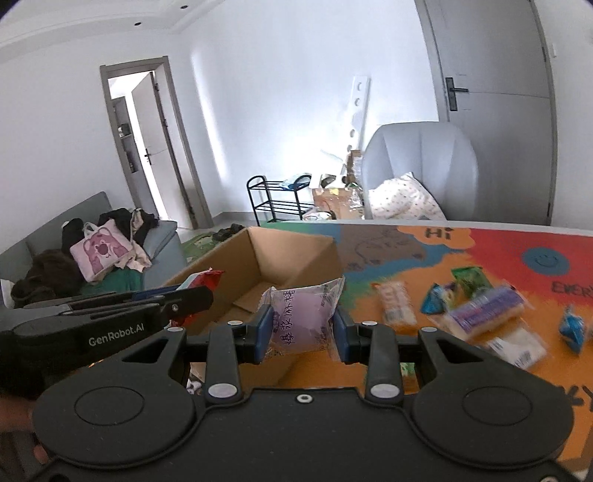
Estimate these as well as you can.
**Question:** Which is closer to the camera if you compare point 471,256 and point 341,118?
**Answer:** Point 471,256.

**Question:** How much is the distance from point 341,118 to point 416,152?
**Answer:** About 3.5 feet.

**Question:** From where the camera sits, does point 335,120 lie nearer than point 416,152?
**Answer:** No.

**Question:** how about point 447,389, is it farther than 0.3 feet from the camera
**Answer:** No.

